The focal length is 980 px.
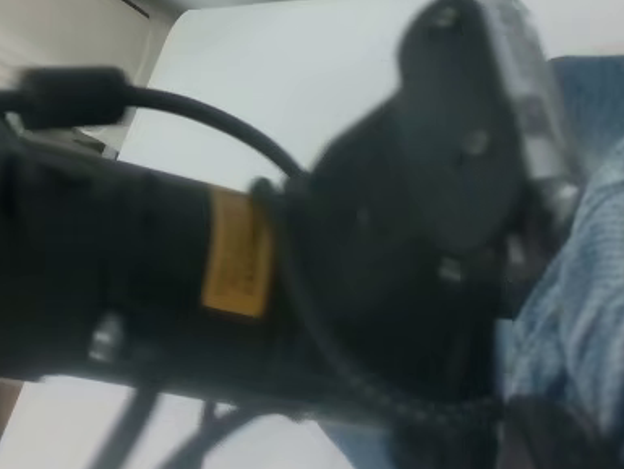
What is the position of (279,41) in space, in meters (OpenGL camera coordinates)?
(-0.023, 0.139, -0.704)

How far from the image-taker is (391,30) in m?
0.605

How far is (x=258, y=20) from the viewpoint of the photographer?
0.739 meters

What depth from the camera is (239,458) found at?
60.3cm

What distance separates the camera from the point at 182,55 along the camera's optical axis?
0.825 meters

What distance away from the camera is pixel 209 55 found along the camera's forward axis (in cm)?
78.3

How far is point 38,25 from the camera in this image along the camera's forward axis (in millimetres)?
899

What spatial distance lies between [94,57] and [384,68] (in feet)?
1.416

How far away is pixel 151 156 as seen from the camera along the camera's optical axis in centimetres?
81.0

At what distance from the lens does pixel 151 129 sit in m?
0.825

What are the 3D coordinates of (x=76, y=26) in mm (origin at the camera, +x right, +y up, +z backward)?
(-224, 198, -925)

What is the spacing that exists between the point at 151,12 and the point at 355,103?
46.6 centimetres

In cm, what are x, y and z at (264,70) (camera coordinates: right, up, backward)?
(-3.4, 11.8, -70.5)

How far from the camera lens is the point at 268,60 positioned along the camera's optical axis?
0.708m
